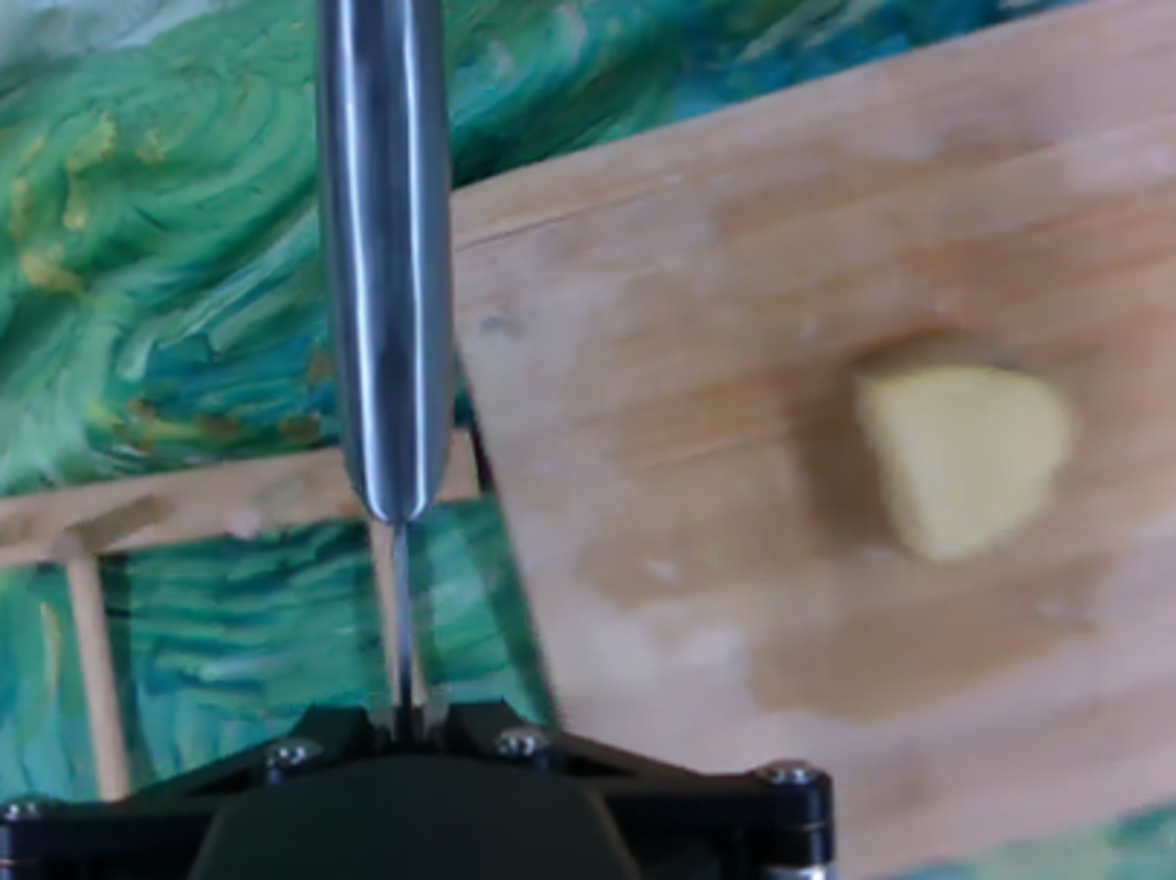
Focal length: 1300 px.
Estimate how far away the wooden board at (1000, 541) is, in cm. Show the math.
Real span: about 23.5 cm
Opposite edges: (877, 65), (1073, 822)
Apparent span = sqrt((1073 - 877)^2 + (822 - 65)^2) = 782 px
Depth = focal length * real span / apparent span = 1300 * 23.5 / 782 = 39.1 cm
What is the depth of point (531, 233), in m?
0.395
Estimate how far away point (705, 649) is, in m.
0.397
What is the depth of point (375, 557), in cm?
40.8
